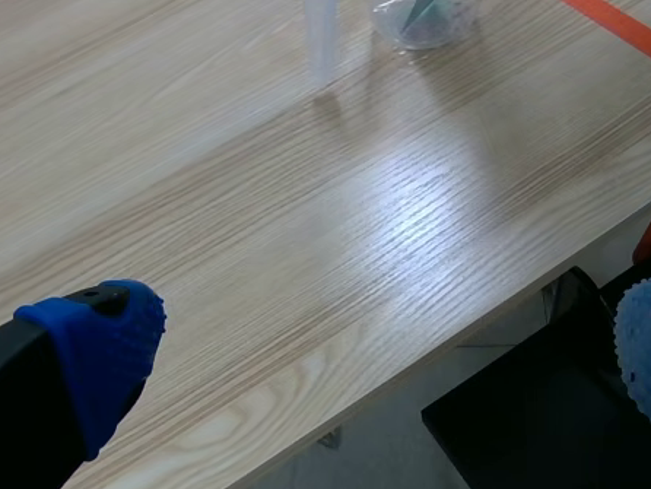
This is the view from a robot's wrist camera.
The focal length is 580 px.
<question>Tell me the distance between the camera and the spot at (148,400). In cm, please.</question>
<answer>The spot at (148,400) sits 30.1 centimetres from the camera.</answer>
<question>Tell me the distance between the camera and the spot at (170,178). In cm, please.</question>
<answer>The spot at (170,178) sits 38.5 centimetres from the camera.</answer>
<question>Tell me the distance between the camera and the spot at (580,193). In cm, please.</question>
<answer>The spot at (580,193) sits 31.9 centimetres from the camera.</answer>
